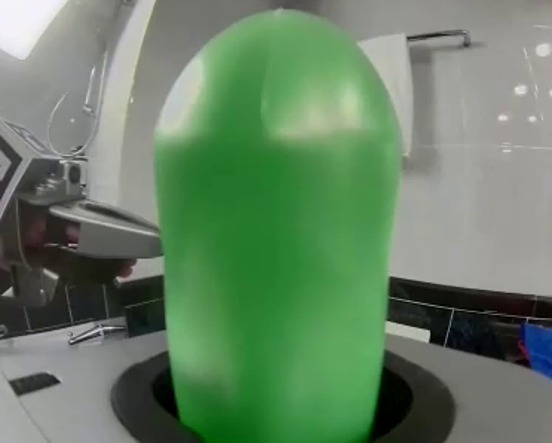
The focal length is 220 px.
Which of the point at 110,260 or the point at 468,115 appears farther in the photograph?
the point at 468,115

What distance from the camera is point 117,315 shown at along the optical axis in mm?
540

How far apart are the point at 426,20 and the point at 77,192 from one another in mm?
989

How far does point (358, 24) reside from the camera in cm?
62.7

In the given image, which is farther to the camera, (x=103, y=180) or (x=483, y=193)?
(x=103, y=180)

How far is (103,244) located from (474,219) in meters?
0.760

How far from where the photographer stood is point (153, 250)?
185 mm

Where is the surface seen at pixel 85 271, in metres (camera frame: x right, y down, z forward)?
(-0.185, 0.051, 0.181)

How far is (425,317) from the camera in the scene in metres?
0.581

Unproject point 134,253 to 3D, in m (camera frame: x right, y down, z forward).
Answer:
(-0.121, 0.029, 0.175)

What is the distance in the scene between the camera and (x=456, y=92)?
0.480 m

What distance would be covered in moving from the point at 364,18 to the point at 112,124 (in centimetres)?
93.4

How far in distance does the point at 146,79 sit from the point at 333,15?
2.512 ft

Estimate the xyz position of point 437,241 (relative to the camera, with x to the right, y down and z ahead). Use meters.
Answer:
(0.460, 0.064, 0.557)

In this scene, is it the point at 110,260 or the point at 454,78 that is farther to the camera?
the point at 454,78

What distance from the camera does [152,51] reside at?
18.11 inches

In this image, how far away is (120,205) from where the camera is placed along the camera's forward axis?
479 millimetres

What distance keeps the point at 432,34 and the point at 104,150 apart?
104.3cm

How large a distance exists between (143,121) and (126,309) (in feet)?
1.575

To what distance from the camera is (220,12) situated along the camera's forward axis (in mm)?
586

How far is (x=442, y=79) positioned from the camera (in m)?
0.497
